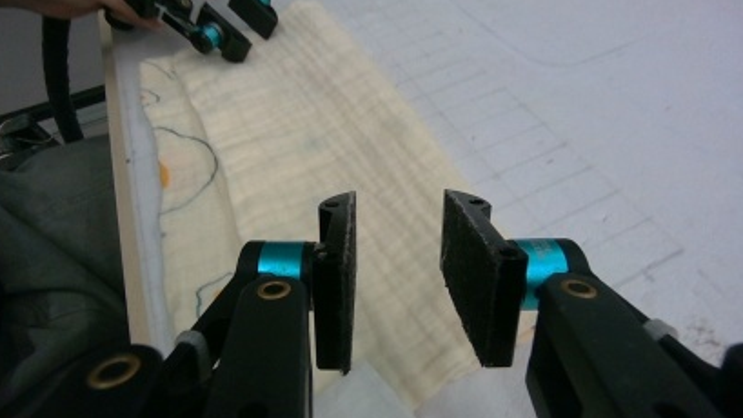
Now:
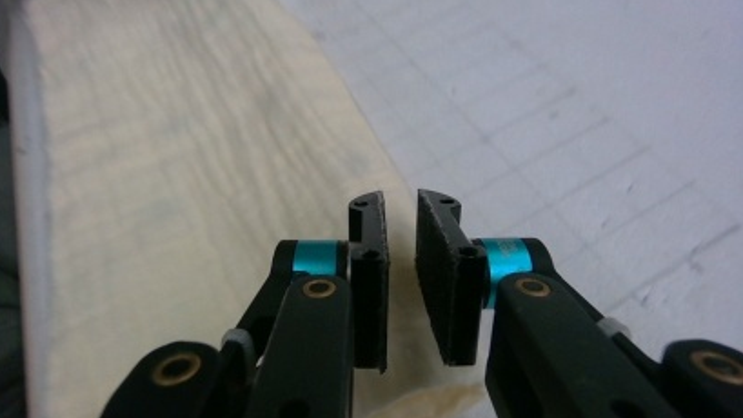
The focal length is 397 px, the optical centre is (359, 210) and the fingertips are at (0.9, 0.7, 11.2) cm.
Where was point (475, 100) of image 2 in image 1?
[489, 147]
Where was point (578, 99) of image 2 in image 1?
[569, 150]
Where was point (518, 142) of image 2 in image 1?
[522, 180]
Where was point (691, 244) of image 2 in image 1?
[647, 261]
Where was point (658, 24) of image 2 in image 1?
[632, 97]
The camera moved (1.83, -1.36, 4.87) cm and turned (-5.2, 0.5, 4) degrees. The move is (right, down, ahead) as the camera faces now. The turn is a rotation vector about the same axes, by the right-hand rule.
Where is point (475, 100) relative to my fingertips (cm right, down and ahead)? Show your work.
Match in image 1: (489, 147)
Lens distortion: small
With the camera's turn undone = (489, 147) rotated by (5.2, -0.5, -4) degrees = (482, 101)
Parallax in x = 482 − 475 = 7 px, too small to triangulate
Estimated depth ≈ 17.5 cm
Right of the camera = (x − centre x) × depth / focal length = (475 − 359) × 17.5 / 397 = 5.1 cm
Down from the camera = (y − centre y) × depth / focal length = (100 − 210) × 17.5 / 397 = -4.8 cm
From the fingertips = (right, down, depth) − fingertips = (5.1, -4.8, 17.5) − (0.9, 0.7, 11.2) = (4.2, -5.5, 6.3) cm
Between the fingers? no
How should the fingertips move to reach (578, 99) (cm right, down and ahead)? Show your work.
Match in image 1: (569, 150)
Lens distortion: small
With the camera's turn undone = (569, 150) rotated by (5.2, -0.5, -4) degrees = (563, 98)
Parallax in x = 563 − 578 = -15 px
Pixels from centre = 563 − 359 = 204 px
Depth = (focal length × move right − pixels from centre × move ahead) / parallax = (397 × 1.83 − 204 × 4.87) / (-15) = (726.51 − 993.48) / (-15) = -266.97 / (-15) = 17.8 cm
Right of the camera = (x − centre x) × depth / focal length = (578 − 359) × 17.8 / 397 = 9.8 cm
Down from the camera = (y − centre y) × depth / focal length = (99 − 210) × 17.8 / 397 = -5.0 cm
From the fingertips = (right, down, depth) − fingertips = (9.8, -5.0, 17.8) − (0.9, 0.7, 11.2) = (8.9, -5.7, 6.6) cm
Between the fingers? no
